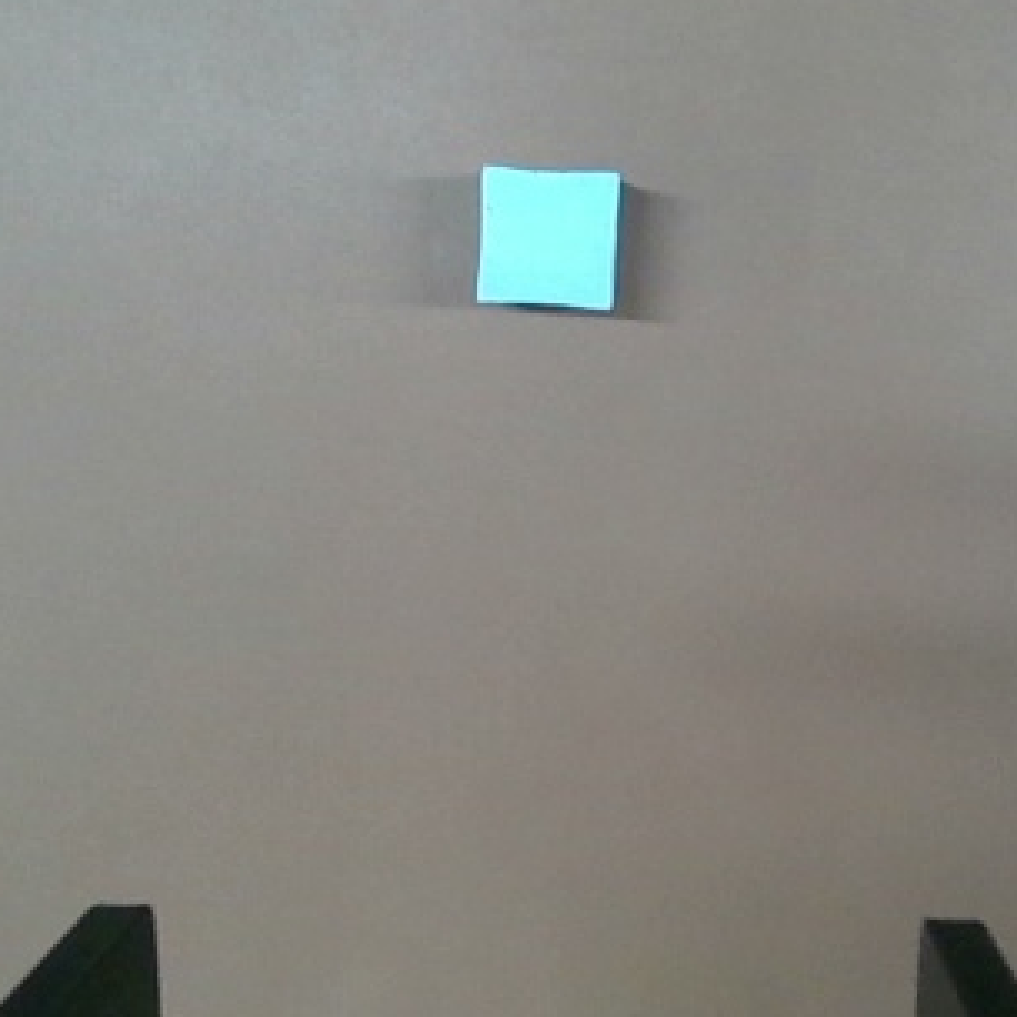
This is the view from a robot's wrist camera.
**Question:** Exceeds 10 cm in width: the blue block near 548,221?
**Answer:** no

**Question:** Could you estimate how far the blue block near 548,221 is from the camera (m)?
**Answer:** 0.564 m

